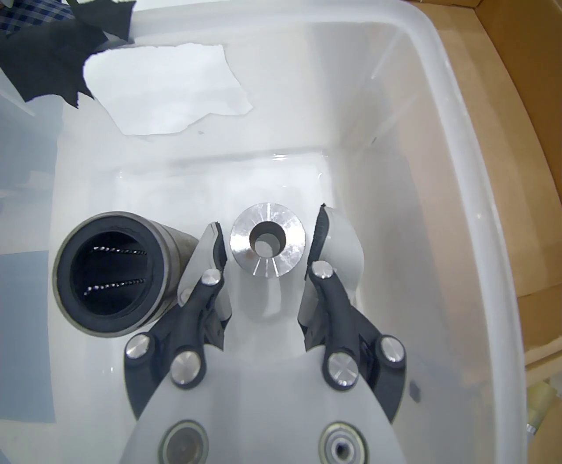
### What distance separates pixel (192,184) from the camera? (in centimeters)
I'd estimate 16 centimeters.

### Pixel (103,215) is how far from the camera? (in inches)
Looks like 4 inches.

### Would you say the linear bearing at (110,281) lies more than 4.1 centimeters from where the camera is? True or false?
True

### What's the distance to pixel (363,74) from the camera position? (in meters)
Looks like 0.10 meters.

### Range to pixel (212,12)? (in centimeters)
It's 7 centimeters away.

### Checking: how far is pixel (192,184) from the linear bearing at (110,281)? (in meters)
About 0.09 meters, straight-line.

